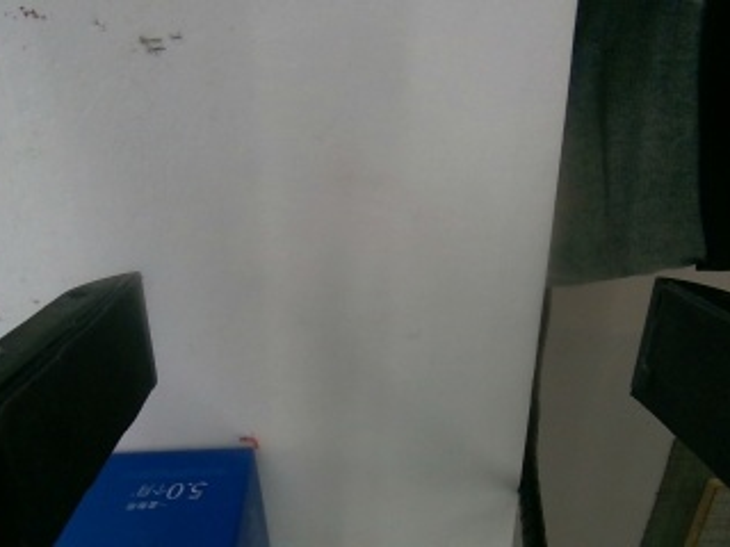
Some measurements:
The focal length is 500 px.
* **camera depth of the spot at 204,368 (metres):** 0.235
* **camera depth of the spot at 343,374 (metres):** 0.242
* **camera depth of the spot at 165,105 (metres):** 0.192
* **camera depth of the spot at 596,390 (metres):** 1.062
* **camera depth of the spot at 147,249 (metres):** 0.212
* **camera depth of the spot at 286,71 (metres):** 0.191
